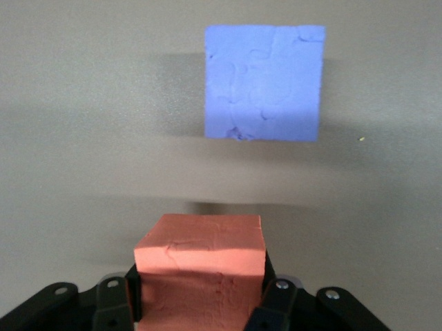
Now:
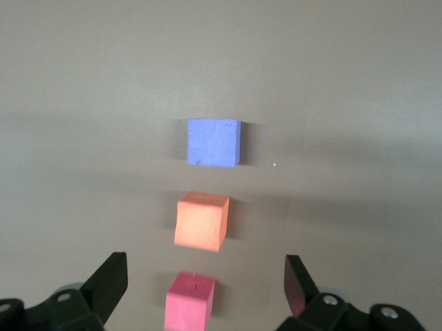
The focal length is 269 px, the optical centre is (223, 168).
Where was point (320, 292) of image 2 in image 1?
on the gripper
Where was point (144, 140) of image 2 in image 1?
[104, 100]
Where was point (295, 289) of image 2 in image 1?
on the gripper
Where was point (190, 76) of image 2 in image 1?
out of view
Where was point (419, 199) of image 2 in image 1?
out of view
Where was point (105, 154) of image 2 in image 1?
[26, 130]
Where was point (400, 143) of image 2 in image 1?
out of view
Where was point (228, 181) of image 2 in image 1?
[273, 174]
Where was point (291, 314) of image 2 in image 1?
on the gripper
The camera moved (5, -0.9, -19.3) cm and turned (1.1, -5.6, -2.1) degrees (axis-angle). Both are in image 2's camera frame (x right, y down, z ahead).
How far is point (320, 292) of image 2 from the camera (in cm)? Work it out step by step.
Match in image 1: it moves with the camera, so can't triangulate
Depth by eye ≈ 11.4 cm
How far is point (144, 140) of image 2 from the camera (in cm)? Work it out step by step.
Match in image 1: (104, 100)
Lens distortion: small
Without the rotation = (104, 100) rotated by (-1.1, 5.6, 2.1) degrees = (137, 104)
Shift in y = 104 − 140 = -36 px
Pixels from centre = 104 − 168 = -64 px
Depth = (focal length × move down − pixels from centre × move ahead) ÷ shift = (269 × (-0.9) − (-64) × (-19.3)) ÷ (-36) = (-242.1 − 1235.2) ÷ (-36) = -1477.3 ÷ (-36) = 41.0 cm
